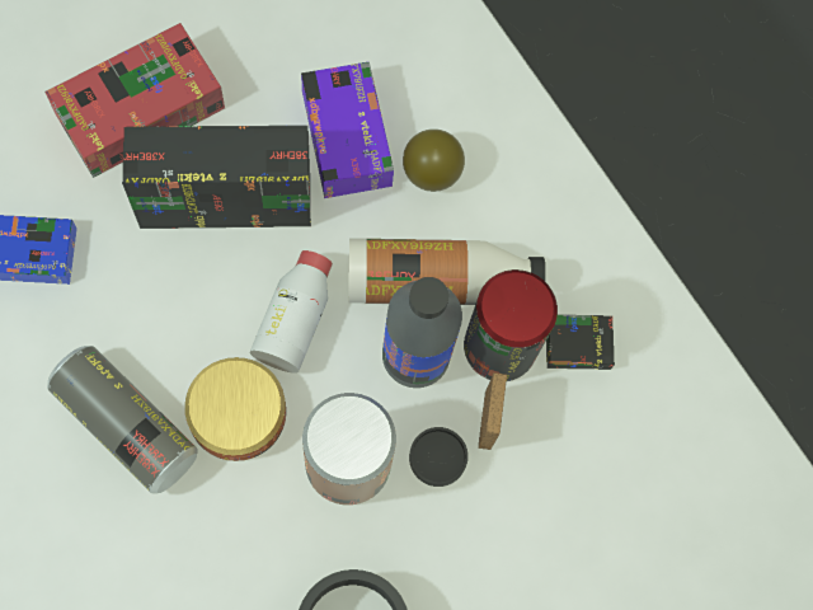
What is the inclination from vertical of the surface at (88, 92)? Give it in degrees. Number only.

90

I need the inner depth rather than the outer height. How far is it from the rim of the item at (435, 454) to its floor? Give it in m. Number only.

0.008

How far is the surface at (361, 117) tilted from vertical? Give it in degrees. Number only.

90

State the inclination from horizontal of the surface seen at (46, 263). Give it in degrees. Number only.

0

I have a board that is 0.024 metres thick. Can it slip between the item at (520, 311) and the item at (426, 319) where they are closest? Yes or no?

no

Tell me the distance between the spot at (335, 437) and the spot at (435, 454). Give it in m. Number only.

0.138

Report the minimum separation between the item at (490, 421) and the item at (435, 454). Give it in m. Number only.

0.011

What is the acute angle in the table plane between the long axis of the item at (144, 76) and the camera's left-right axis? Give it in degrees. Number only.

32

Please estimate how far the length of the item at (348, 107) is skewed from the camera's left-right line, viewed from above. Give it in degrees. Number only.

78

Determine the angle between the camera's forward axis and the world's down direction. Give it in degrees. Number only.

18

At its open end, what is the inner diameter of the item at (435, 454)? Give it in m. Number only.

0.046

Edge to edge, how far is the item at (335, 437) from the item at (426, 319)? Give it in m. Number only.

0.047

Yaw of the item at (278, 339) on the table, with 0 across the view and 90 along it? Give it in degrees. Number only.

70

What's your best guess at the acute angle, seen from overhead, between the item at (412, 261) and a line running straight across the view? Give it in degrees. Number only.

0

